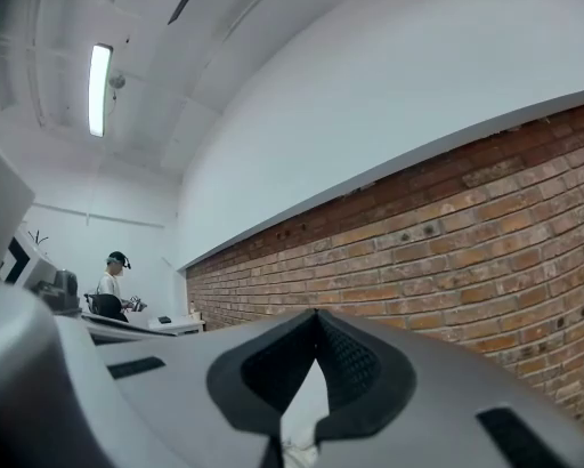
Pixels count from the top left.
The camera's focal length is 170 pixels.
Question: What's the camera's distance to pixel x=390, y=277?
A) 54.6 centimetres B) 103.7 centimetres
Answer: A)

Question: What's the camera's distance to pixel x=346, y=228?
A) 127.7 centimetres B) 69.9 centimetres
Answer: B)

Question: What's the camera's distance to pixel x=415, y=258?
A) 34.3 centimetres B) 49.1 centimetres
Answer: B)

Question: What's the camera's distance to pixel x=394, y=315?
A) 31.3 centimetres B) 51.8 centimetres C) 19.0 centimetres
Answer: B)

Question: What's the camera's distance to pixel x=329, y=162?
A) 16.9 centimetres B) 119.3 centimetres C) 62.2 centimetres D) 32.4 centimetres
Answer: C)

Question: What's the camera's distance to pixel x=311, y=271?
A) 80.5 centimetres B) 47.9 centimetres C) 135.1 centimetres
Answer: A)

